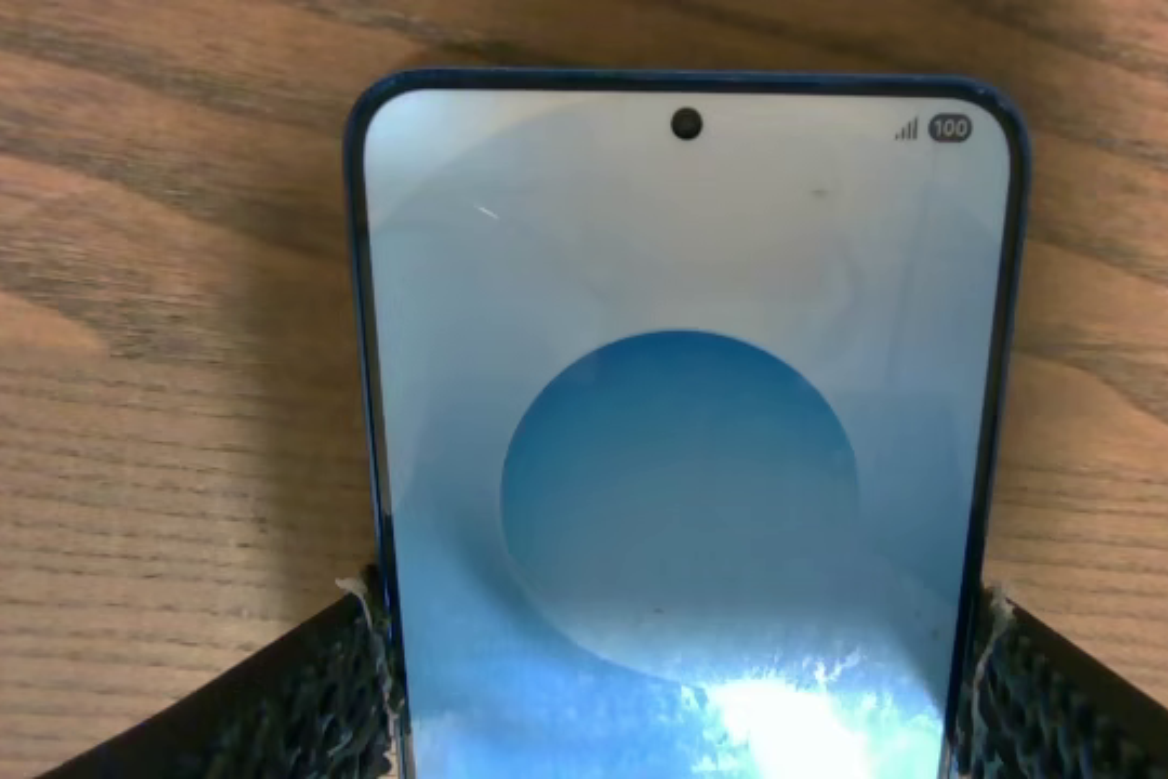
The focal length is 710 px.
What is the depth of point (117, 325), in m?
0.085
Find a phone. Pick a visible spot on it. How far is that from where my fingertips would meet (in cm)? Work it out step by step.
Where the fingertips would meet: at (680, 638), depth ≈ 9.5 cm
Phone: at (688, 258), depth ≈ 8.5 cm
Forward = object depth - fingertip depth = 8.5 - 9.5 = -1.0 cm
Right of the fingertips ≈ 0.1 cm
Down from the fingertips ≈ -4.9 cm
Distance = √(forward² + right² + down²) = √((-1.0)² + 0.1² + (-4.9)²) = 5.0 cm
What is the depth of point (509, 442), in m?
0.088
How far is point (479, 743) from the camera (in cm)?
9.7
